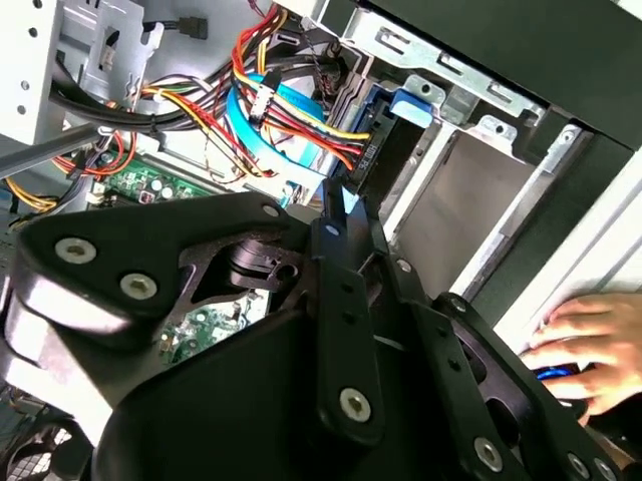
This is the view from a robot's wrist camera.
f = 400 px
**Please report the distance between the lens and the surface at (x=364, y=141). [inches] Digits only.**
6.5

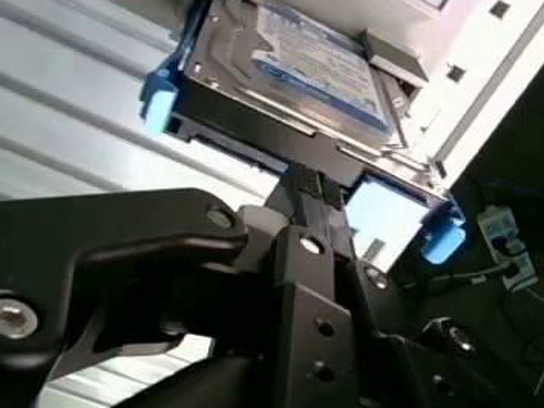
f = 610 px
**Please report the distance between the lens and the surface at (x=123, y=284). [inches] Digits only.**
3.9

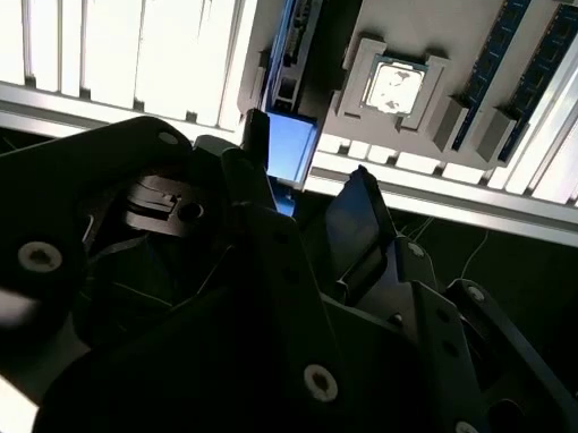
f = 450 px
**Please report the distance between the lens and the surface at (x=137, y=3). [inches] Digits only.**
11.3

